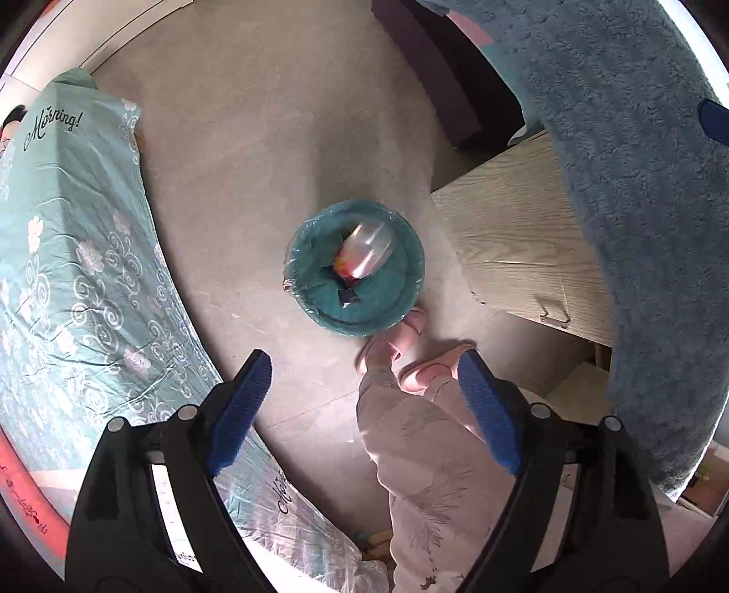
### Point to a round teal bin, then give the depth in cm. Return JSON.
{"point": [400, 292], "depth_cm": 53}

### Range to the spot at pixel (245, 462)? Answer in cm. Roughly is fine. Return JSON.
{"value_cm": 50}

